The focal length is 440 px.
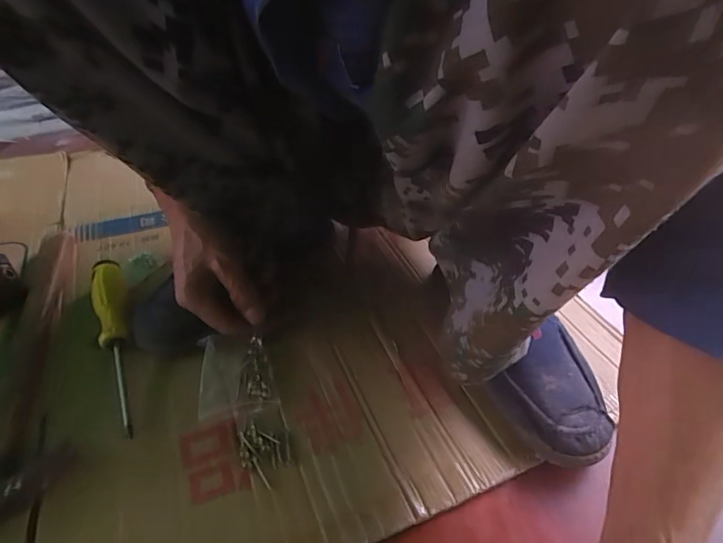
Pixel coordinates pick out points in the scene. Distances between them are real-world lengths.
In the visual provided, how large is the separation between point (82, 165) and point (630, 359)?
2.536ft

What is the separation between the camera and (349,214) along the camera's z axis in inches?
16.26

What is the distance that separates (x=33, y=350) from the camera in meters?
0.417

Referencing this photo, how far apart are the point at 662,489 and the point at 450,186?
0.198 m

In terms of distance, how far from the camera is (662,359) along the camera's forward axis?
25.4 centimetres

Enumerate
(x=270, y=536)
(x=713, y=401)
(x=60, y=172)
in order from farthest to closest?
(x=60, y=172)
(x=270, y=536)
(x=713, y=401)

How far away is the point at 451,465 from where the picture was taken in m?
0.365

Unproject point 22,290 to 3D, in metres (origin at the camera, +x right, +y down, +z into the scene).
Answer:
(-0.354, 0.019, 0.459)

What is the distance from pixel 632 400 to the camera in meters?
0.269

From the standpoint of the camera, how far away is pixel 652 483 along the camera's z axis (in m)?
0.240

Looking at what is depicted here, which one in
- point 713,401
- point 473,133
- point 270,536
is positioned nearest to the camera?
point 473,133

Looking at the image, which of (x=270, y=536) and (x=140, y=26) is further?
(x=270, y=536)

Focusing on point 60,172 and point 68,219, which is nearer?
point 68,219

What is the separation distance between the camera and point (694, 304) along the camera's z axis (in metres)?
0.236

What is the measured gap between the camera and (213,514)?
326mm

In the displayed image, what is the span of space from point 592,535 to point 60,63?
1.523ft

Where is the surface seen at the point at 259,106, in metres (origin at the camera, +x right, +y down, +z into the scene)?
(-0.068, -0.110, 0.294)

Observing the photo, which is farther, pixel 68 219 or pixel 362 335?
pixel 68 219

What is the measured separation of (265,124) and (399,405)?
0.266 metres

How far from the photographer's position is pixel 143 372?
0.415 m

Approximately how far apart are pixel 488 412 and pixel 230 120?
32.7 cm

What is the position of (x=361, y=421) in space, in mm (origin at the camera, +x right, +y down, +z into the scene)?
(0, 132, 389)

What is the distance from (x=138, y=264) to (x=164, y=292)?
10.9 cm
